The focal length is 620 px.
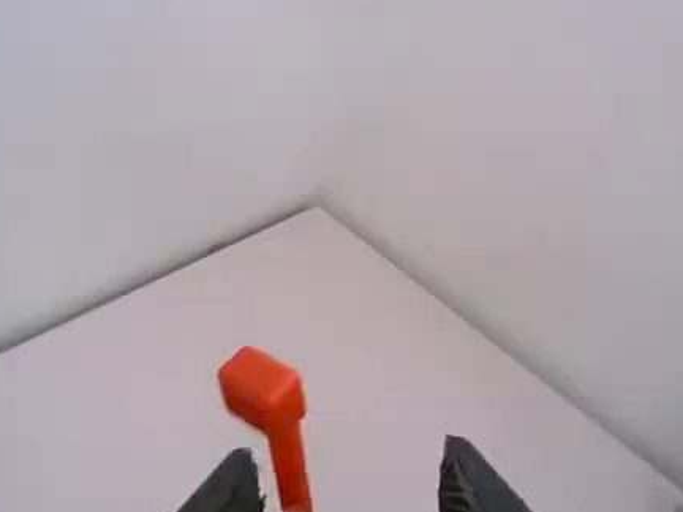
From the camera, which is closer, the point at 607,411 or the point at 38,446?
the point at 38,446

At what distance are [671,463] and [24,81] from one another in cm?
89.0

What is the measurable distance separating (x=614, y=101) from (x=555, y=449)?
44.5cm

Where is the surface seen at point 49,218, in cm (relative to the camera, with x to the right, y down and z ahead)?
(-25.1, -3.2, 53.2)

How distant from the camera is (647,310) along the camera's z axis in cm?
79.7

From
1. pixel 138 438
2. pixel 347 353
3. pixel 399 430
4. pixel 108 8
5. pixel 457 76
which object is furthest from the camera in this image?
pixel 457 76

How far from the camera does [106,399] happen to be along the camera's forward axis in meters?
0.570

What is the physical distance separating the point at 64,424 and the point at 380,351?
39.0 centimetres

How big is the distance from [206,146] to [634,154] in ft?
1.675

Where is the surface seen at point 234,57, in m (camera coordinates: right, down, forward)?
(-0.105, -0.195, 0.604)

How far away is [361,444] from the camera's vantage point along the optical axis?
0.662m

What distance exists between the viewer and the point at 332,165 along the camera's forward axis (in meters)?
0.972

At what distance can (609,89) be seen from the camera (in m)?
0.739

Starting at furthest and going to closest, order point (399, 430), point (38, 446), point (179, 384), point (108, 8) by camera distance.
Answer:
1. point (399, 430)
2. point (179, 384)
3. point (38, 446)
4. point (108, 8)

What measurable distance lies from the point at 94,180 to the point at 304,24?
0.935 ft

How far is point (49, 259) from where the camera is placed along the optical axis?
0.564m

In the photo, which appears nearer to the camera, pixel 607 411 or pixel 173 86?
pixel 173 86

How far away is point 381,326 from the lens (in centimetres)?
83.5

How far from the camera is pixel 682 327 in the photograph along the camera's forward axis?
0.782m

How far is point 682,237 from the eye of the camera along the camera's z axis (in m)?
0.749

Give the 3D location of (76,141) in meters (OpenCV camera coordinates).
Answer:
(-0.216, -0.093, 0.502)

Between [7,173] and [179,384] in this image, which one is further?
[179,384]

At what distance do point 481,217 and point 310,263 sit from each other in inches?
9.87
